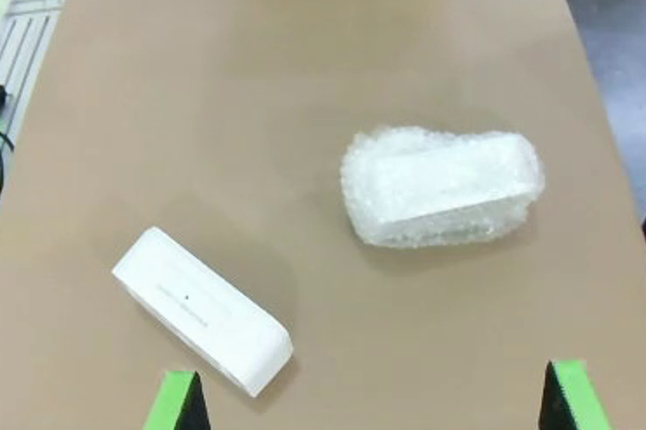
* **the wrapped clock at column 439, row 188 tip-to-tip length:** 6.1 inches
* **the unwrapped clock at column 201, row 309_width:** 2.0 inches
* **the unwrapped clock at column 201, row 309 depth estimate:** 16.4 inches
